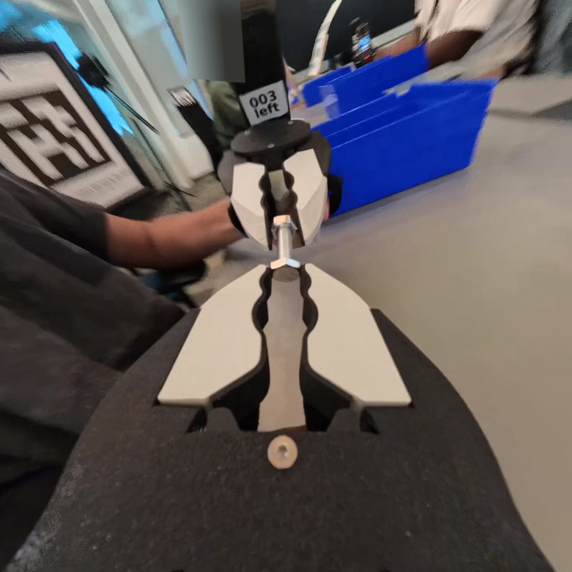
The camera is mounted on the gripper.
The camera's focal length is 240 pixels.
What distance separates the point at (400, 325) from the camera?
roughly 21.8cm
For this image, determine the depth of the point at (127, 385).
roughly 6.6cm
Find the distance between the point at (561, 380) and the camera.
roughly 15.3cm
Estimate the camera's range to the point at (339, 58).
roughly 305.2cm
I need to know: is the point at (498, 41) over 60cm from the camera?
yes
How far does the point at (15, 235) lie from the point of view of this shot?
roughly 23.2cm
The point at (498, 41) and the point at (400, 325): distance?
roughly 132.7cm
